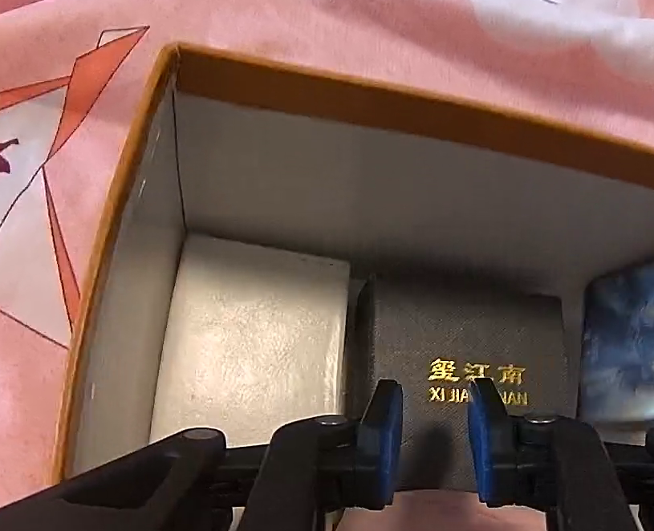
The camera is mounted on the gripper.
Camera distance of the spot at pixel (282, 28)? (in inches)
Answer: 10.2 in.
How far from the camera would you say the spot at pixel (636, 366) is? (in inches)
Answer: 7.2 in.
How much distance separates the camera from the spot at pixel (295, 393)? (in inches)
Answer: 7.4 in.
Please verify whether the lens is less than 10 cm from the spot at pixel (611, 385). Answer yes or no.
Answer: No.
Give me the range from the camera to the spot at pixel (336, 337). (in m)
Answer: 0.199 m.
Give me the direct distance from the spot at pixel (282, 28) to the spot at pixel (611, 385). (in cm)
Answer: 20.5 cm.
